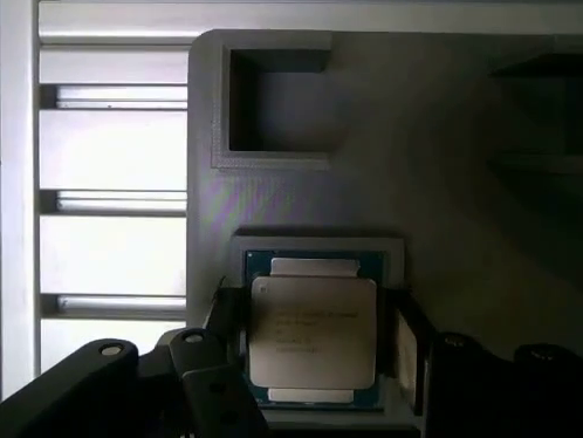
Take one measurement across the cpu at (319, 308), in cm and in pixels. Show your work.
Physical size ≈ 5.8 cm
Endpoints: (319, 238), (319, 406)
Apparent size = 406 - 238 = 168 px
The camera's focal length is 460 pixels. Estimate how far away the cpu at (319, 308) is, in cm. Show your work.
Depth = focal length * physical size / apparent size = 460 * 5.8 / 168 = 15.9 cm
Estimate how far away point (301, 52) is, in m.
0.134
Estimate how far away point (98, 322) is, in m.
0.174
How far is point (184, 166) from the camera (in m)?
0.171
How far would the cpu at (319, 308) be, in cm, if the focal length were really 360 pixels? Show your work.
Depth = focal length * physical size / apparent size = 360 * 5.8 / 168 = 12.4 cm
